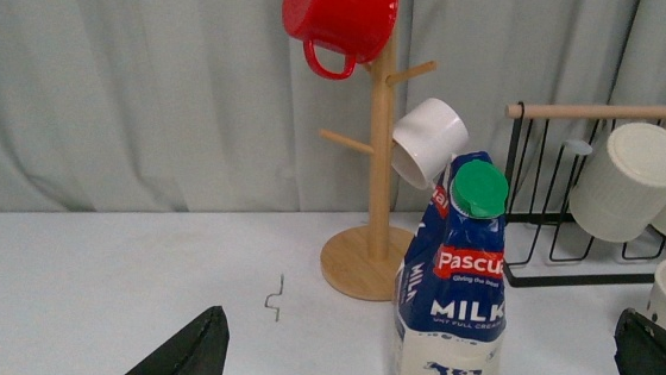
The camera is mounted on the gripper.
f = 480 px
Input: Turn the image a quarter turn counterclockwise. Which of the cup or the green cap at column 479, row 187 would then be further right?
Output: The green cap.
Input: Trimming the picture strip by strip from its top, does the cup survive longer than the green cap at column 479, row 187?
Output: No.
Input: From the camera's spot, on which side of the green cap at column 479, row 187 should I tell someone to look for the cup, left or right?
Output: Left.
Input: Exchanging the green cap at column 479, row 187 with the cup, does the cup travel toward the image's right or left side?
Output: Right.
